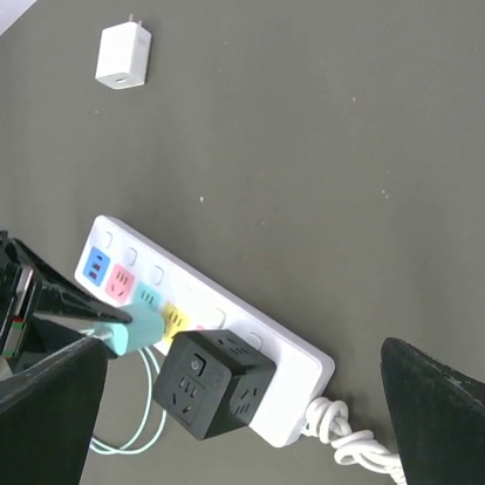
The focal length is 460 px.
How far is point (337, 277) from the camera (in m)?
0.370
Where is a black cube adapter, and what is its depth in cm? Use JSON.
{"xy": [213, 380], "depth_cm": 31.8}
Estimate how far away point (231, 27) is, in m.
0.454
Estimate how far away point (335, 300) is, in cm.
36.9
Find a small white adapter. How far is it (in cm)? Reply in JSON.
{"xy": [125, 41], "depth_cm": 49.6}
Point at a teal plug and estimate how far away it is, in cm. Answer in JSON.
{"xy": [125, 339], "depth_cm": 37.3}
